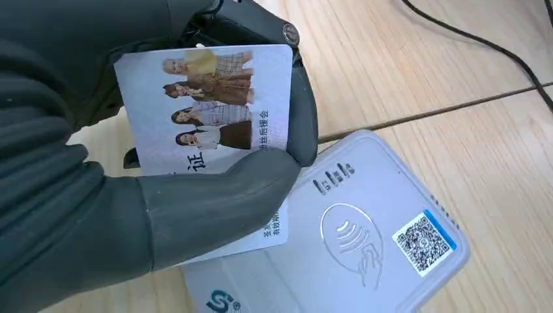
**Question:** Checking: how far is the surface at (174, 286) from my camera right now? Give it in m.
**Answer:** 0.136

